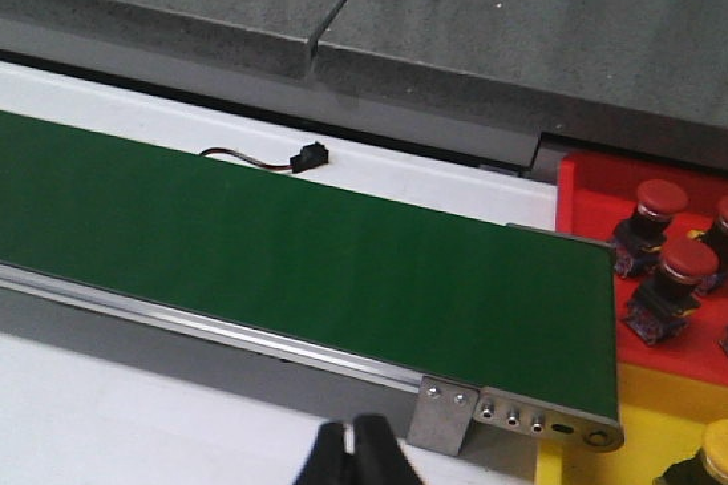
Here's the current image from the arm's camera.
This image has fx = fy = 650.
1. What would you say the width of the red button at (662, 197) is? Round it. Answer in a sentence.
The estimated width of the red button at (662, 197) is 4 centimeters.
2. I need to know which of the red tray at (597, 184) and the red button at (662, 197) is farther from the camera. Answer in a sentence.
As for the red tray at (597, 184) and the red button at (662, 197), the farther away is the red tray.
